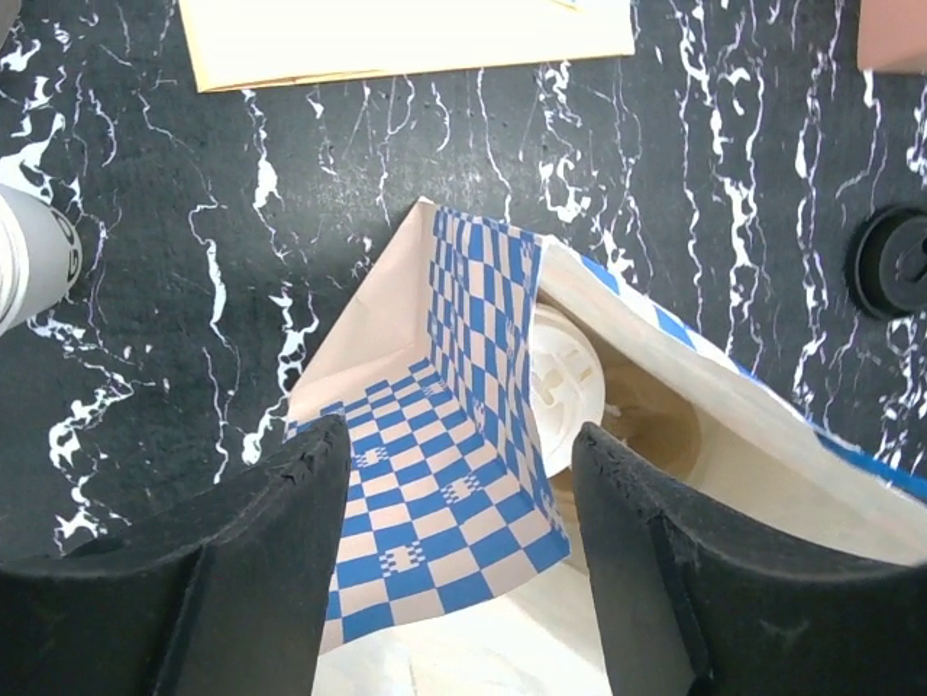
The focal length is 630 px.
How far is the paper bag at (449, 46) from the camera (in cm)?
38.2
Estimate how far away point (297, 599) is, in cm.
10.6
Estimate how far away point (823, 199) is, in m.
0.458
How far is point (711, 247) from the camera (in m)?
0.444
